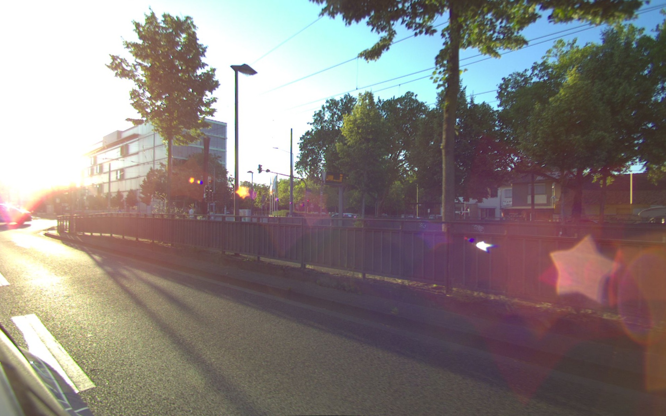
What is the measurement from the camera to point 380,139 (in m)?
19.5

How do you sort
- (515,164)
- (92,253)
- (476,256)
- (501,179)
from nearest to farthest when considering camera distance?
(476,256) → (92,253) → (501,179) → (515,164)

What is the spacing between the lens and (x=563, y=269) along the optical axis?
12.5 ft

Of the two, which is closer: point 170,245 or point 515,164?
point 170,245

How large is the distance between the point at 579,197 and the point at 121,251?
36053 millimetres

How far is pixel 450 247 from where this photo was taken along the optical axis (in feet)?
15.3

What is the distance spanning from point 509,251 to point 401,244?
147 centimetres

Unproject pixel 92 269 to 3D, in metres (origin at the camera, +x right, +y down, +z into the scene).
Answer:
(-5.94, 1.54, 8.73)

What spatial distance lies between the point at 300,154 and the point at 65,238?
33.8 metres

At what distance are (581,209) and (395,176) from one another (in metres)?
17.6

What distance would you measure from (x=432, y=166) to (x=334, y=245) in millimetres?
23612

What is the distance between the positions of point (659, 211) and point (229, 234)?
4280cm

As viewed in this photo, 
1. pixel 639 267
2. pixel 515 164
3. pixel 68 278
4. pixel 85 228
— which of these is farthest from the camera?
pixel 515 164

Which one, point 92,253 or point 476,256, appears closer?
point 476,256

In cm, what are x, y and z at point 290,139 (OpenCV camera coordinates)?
(-464, -820, 4329)

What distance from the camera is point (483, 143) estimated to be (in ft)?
89.3

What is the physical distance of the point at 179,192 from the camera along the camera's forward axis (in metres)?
70.7

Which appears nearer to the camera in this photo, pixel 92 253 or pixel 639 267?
pixel 639 267

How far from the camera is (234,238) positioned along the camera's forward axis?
8.11 m

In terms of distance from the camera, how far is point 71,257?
36.2 feet

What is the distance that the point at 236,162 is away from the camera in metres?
8.21

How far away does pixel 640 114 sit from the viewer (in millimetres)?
23783

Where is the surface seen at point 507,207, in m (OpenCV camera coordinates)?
(25.01, 0.15, 48.11)
